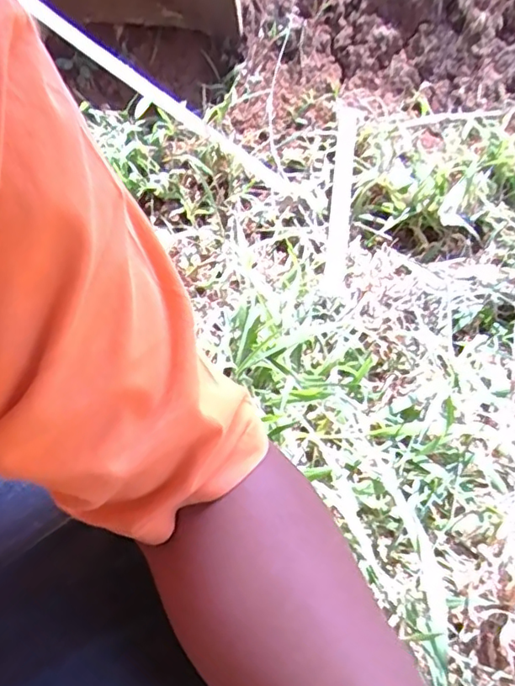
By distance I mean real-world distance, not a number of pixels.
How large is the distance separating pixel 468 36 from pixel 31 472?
1274 mm

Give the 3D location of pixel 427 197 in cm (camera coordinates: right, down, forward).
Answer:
(27.8, -23.7, 94.1)

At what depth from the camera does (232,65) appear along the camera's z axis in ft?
3.89

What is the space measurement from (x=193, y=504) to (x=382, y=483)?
388 mm

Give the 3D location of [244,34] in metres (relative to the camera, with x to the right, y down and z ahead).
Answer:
(-0.027, -0.640, 1.205)

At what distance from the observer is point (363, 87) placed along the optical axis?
3.819 feet

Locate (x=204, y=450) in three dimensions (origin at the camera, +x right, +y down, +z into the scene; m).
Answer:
(-0.023, 0.047, 0.248)

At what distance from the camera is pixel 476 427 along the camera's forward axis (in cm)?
60.9

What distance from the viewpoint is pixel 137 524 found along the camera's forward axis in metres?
0.26

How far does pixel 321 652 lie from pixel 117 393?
0.13 meters

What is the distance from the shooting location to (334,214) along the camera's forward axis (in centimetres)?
95.4

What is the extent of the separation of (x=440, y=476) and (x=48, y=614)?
45.2cm

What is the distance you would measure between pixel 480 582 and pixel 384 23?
44.58 inches

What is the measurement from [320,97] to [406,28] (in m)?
0.27

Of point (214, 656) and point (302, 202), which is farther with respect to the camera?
point (302, 202)

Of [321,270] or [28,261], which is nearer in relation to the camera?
[28,261]

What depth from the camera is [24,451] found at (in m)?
0.20

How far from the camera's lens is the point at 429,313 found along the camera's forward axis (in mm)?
781

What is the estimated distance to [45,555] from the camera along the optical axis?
1.002 ft

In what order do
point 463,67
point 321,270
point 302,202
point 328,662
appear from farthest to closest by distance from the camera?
point 463,67 → point 302,202 → point 321,270 → point 328,662

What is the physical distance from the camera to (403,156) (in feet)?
3.29

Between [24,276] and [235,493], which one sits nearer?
[24,276]

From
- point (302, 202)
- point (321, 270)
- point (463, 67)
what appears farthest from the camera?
point (463, 67)
